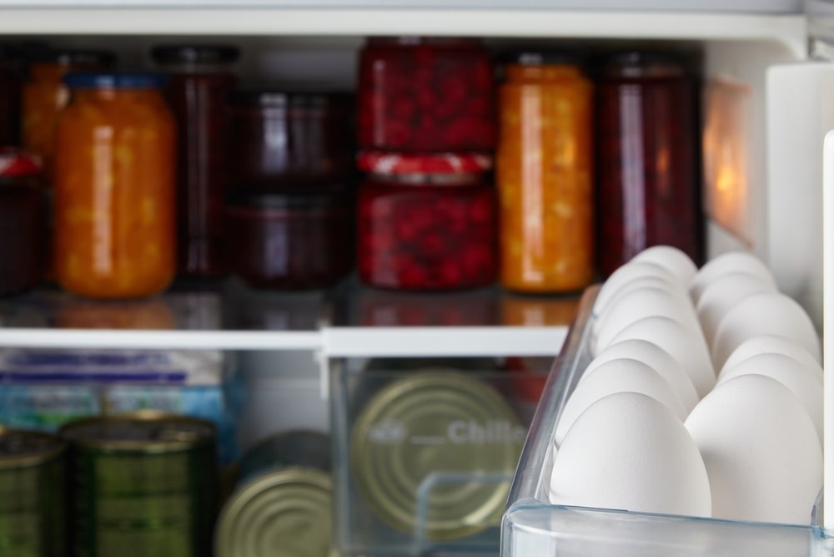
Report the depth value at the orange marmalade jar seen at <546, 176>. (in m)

roughly 1.072 meters

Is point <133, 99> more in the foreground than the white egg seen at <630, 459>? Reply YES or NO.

NO

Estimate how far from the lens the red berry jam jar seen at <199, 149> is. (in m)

roughly 1.133 meters

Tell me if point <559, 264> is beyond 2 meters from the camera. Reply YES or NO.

NO

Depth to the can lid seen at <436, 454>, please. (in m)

roughly 1.040 meters

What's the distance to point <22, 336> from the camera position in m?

roughly 1.020 meters

